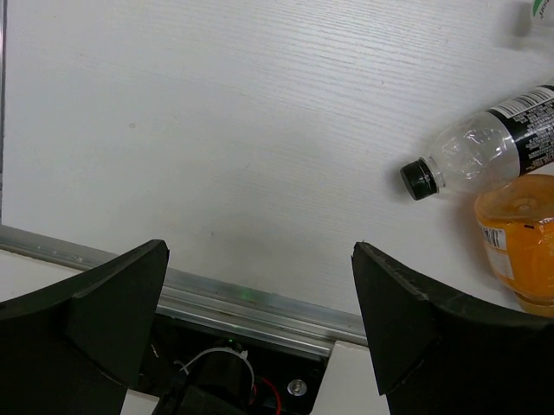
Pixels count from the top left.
**how far away is point (60, 182) from the camera in this shot**
324 mm

**what is distance of the aluminium rail @ (260, 303) to the camera**
342 mm

**For this image, determine the depth of the black-cap bottle.**
235 mm

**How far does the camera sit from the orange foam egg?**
not visible

